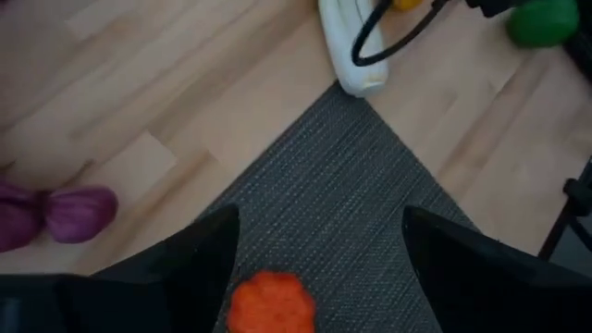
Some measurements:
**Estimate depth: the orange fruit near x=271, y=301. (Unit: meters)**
0.251 metres

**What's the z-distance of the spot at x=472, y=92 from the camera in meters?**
0.412 metres

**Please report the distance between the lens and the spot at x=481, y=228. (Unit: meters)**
0.393 metres

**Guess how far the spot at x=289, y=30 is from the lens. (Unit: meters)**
0.336 metres

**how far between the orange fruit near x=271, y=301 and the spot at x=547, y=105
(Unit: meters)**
0.501 metres

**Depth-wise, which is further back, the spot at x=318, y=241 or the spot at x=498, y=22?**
the spot at x=498, y=22

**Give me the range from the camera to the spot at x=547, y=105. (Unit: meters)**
0.457 metres

